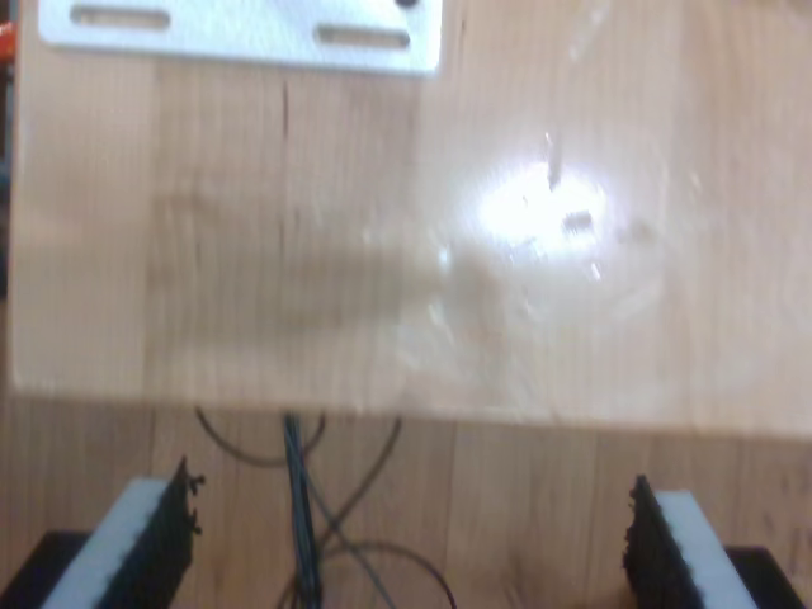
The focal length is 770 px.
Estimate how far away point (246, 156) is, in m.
0.270
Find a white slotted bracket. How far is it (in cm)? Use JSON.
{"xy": [241, 32], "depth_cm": 26.2}
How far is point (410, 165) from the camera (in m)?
0.273
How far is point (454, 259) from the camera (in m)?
0.277
